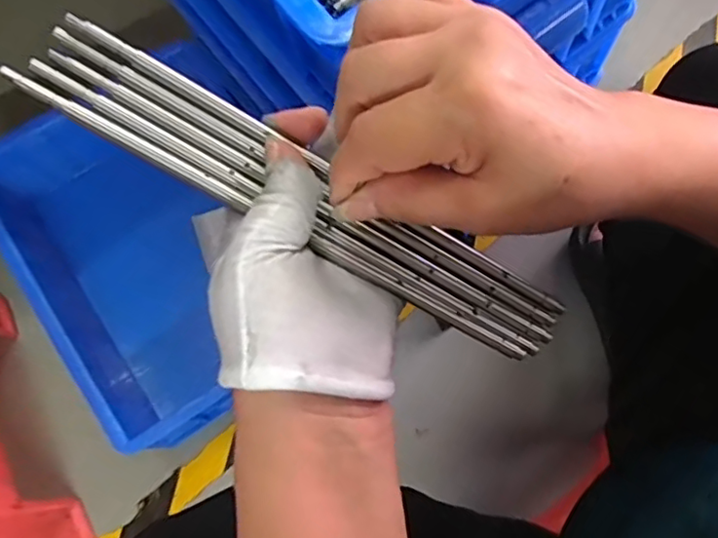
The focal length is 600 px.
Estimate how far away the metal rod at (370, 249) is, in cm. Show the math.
Endpoints: (49, 54), (550, 332)
Real span ≈ 26.3 cm
Span in the image = sqrt((550 - 49)^2 + (332 - 54)^2) = 573 px
Distance from the camera = focal length * real span / span in the image = 600 * 26.3 / 573 = 27.5 cm
